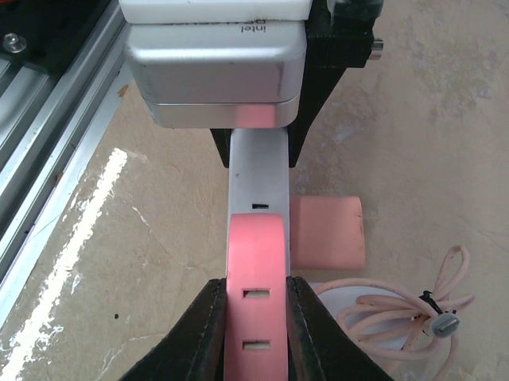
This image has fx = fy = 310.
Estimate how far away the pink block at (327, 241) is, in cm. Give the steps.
Actual size ≈ 4.0 cm
Opposite edges: (327, 197), (327, 269)
Size in pixels = 269 - 197 = 72 px
Distance from the camera = focal length · actual size / size in pixels = 310 · 4.0 / 72 = 17.2 cm
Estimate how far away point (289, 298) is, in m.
0.084
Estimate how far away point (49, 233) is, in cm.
21.6
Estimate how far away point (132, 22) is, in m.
0.067
